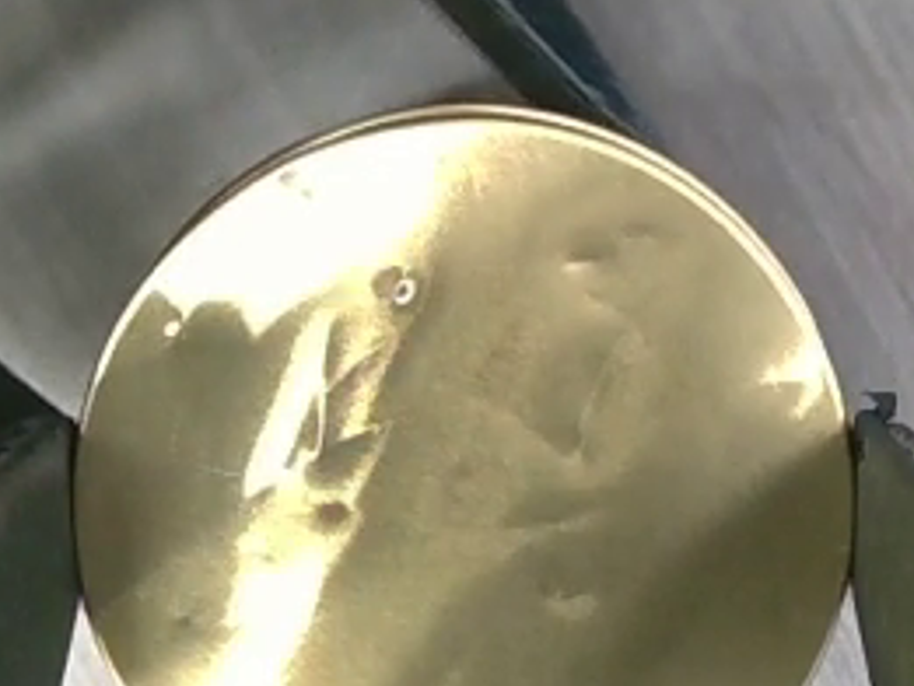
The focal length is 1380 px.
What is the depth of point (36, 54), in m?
0.20
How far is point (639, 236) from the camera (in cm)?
13.5
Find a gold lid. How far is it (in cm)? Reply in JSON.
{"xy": [471, 484], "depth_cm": 13.8}
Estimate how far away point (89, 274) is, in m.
0.21
